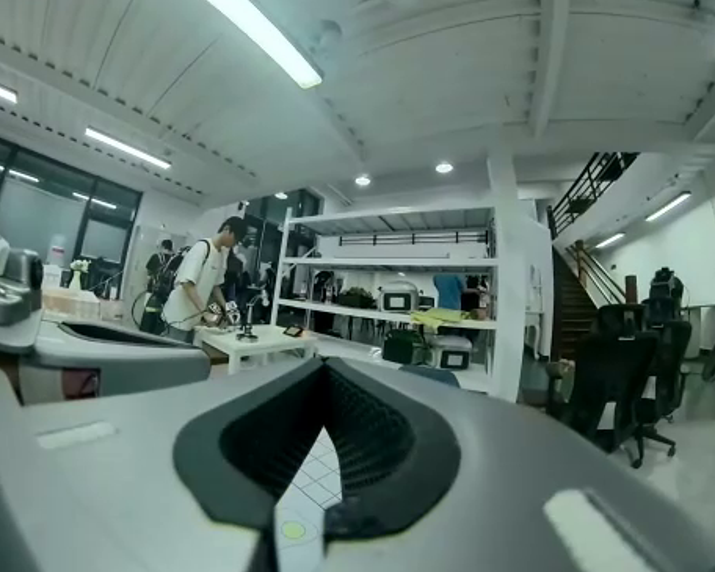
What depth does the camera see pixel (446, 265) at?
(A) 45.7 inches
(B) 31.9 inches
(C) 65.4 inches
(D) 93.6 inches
(C) 65.4 inches

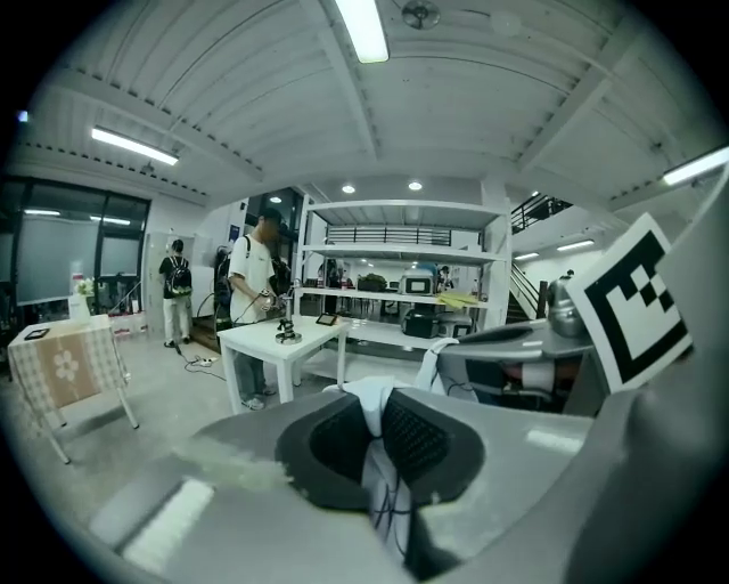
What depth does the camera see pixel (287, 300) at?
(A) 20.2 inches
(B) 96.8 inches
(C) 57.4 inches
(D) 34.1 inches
(D) 34.1 inches

